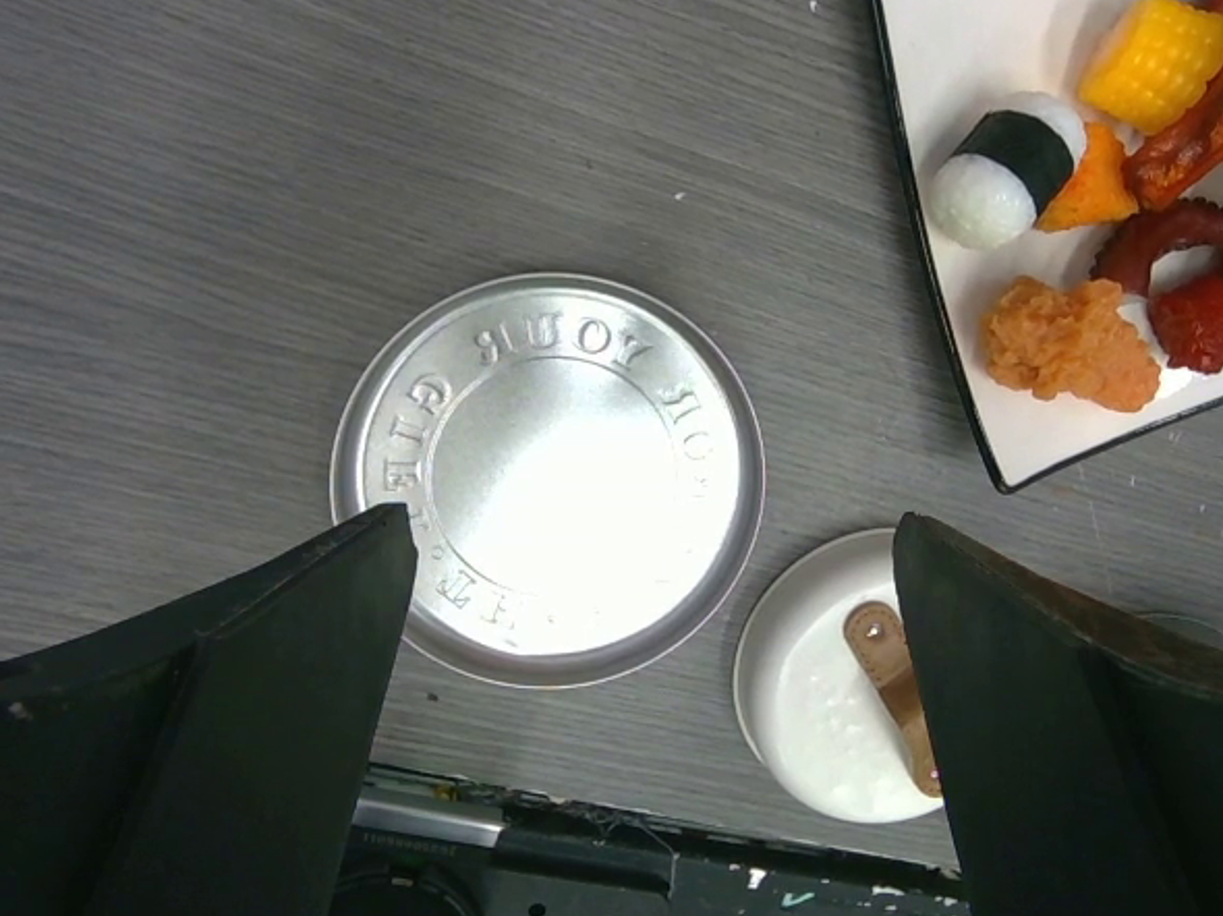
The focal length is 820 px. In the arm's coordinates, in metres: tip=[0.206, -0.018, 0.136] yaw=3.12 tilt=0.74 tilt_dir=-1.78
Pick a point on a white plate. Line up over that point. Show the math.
White plate: pixel (933, 56)
Going straight down, the gripper lands at: (589, 423)
Gap right in the image ≈ 0.104 m
Gap up in the image ≈ 0.117 m
Image right, in the arm's axes = (cos(yaw), sin(yaw)) = (cos(3.12), sin(3.12)) = (-1.000, 0.022)
Image up, in the arm's axes = (-sin(yaw), cos(yaw)) = (-0.022, -1.000)
Move = gap right × image right + gap up × image up = 0.104 × (-1.000, 0.022) + 0.117 × (-0.022, -1.000) = (-0.107, -0.115) m
New position = tip + move = (0.206, -0.018) + (-0.107, -0.115) = (0.099, -0.133) m
Length of the move = √((-0.107)² + (-0.115)²) = 0.157 m
Already lined up (within 0.02 m)? 0.157 ≥ 0.02, so no
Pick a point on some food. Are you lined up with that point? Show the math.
Food: pixel (1068, 336)
Going straight down, the gripper lands at: (589, 423)
Gap right in the image ≈ 0.136 m
Gap up in the image ≈ 0.033 m
Image right, in the arm's axes = (cos(yaw), sin(yaw)) = (cos(3.12), sin(3.12)) = (-1.000, 0.022)
Image up, in the arm's axes = (-sin(yaw), cos(yaw)) = (-0.022, -1.000)
Move = gap right × image right + gap up × image up = 0.136 × (-1.000, 0.022) + 0.033 × (-0.022, -1.000) = (-0.137, -0.030) m
New position = tip + move = (0.206, -0.018) + (-0.137, -0.030) = (0.069, -0.048) m
Length of the move = √((-0.137)² + (-0.030)²) = 0.140 m
Lined up (within 0.02 m)? 0.140 ≥ 0.02, so no
